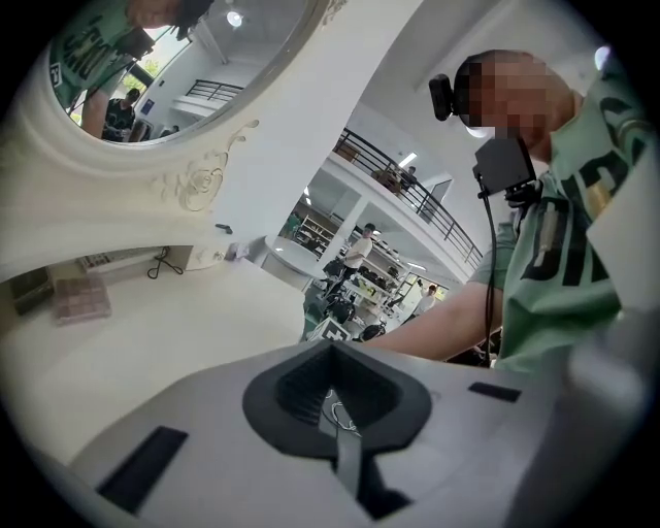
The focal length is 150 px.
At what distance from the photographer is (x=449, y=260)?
12.461ft

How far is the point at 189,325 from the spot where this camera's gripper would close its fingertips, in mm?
252

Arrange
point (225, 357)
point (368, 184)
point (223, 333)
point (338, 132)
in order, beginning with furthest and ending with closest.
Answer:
1. point (368, 184)
2. point (338, 132)
3. point (223, 333)
4. point (225, 357)

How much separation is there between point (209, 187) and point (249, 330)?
15.00 inches

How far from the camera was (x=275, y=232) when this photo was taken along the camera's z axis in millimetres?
1577

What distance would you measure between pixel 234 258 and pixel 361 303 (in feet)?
12.194

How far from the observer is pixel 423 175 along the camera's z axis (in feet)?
15.228

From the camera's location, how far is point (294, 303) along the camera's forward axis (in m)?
0.491

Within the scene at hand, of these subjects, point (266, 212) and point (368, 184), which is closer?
point (266, 212)

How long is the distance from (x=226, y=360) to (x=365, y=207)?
3894 millimetres

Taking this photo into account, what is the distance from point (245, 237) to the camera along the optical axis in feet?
2.749

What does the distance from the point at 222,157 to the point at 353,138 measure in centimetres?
434.2

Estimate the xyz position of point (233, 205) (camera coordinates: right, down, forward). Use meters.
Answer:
(-0.361, -0.220, 0.513)

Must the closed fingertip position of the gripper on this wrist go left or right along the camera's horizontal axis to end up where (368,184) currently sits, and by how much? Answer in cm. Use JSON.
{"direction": "right", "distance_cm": 90.8}

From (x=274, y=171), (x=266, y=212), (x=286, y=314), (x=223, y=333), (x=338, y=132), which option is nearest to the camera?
(x=223, y=333)

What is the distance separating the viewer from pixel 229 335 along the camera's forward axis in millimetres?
233

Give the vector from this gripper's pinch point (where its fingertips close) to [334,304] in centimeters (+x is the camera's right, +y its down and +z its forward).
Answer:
(7.2, 56.0, 217.8)

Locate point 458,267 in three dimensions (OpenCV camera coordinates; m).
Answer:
(3.851, 0.109, 3.867)

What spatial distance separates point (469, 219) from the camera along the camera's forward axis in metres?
4.092

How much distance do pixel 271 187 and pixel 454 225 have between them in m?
5.214

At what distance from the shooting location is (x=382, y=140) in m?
4.305

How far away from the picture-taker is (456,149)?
3330 mm

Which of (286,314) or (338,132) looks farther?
(338,132)

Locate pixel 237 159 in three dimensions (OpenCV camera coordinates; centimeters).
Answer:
(-27.1, -31.1, 37.1)

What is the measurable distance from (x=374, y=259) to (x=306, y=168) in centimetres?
339.3

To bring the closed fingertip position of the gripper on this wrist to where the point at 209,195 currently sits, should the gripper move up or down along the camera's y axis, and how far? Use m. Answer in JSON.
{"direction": "up", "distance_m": 0.246}

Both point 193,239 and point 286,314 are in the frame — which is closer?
point 193,239
